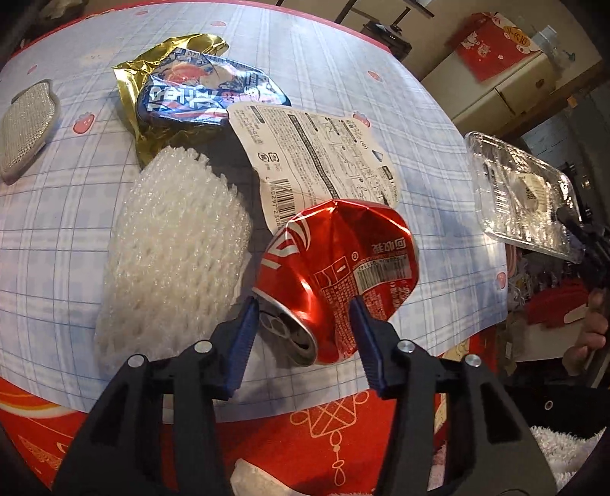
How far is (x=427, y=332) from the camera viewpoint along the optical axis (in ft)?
0.648

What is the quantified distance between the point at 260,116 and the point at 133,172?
10.0cm

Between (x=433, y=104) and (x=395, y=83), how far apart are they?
0.265ft

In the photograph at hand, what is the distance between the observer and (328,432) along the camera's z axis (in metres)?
0.136

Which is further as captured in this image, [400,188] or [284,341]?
[400,188]

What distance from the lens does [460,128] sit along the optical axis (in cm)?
121.0

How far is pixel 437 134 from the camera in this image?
30.9 cm

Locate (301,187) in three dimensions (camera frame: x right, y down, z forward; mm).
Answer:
(-2, -34, 137)

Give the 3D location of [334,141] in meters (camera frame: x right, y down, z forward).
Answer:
(0.025, -0.087, 0.186)

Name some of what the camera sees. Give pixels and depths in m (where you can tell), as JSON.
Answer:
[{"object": "checked tablecloth", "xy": [57, 229]}, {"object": "printed paper label", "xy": [317, 160], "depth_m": 0.158}, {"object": "grey sponge", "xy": [27, 130]}, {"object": "white foam fruit net", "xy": [172, 252]}, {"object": "gold-and-blue snack wrapper", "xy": [187, 92], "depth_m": 0.124}, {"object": "crushed red can", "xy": [336, 282], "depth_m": 0.114}]

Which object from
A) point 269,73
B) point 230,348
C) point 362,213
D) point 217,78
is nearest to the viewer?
point 230,348

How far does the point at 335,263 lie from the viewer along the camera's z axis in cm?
11.3

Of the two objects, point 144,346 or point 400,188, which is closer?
point 144,346

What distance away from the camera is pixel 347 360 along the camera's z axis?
16.0 cm

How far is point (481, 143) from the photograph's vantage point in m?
0.165

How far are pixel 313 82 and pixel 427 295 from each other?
0.270m

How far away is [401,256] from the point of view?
0.364 ft

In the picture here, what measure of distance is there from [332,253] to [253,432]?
13.2cm
